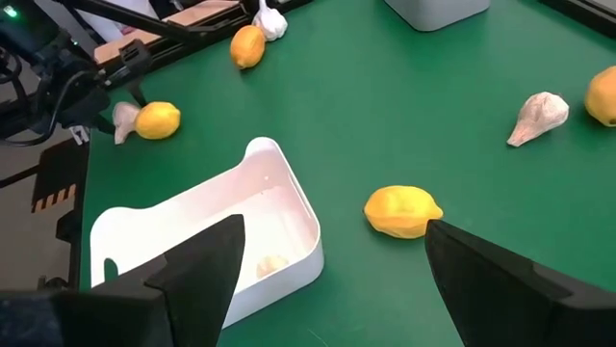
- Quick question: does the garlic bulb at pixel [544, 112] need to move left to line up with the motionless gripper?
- yes
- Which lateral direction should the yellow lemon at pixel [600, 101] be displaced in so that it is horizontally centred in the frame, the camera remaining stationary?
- left
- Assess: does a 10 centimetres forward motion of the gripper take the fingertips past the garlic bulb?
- no
